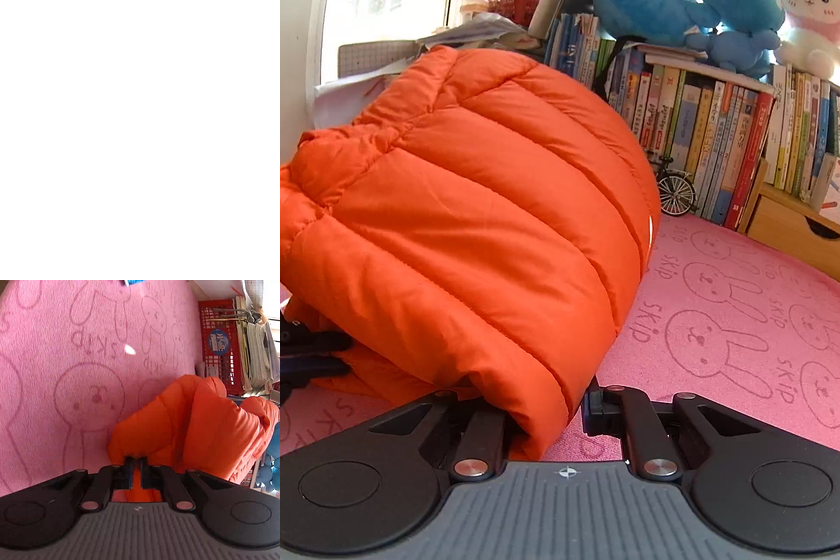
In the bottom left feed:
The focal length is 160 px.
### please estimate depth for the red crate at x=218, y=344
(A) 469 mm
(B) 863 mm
(A) 469 mm

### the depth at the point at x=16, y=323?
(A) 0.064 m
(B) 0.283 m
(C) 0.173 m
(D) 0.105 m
(A) 0.064 m

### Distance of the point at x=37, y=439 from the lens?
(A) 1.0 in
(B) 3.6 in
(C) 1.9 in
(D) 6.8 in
(B) 3.6 in

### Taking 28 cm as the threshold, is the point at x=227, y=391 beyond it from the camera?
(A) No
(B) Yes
(B) Yes

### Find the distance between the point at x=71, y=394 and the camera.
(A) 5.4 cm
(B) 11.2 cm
(B) 11.2 cm

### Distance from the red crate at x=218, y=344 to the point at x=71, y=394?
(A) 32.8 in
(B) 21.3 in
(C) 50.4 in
(B) 21.3 in

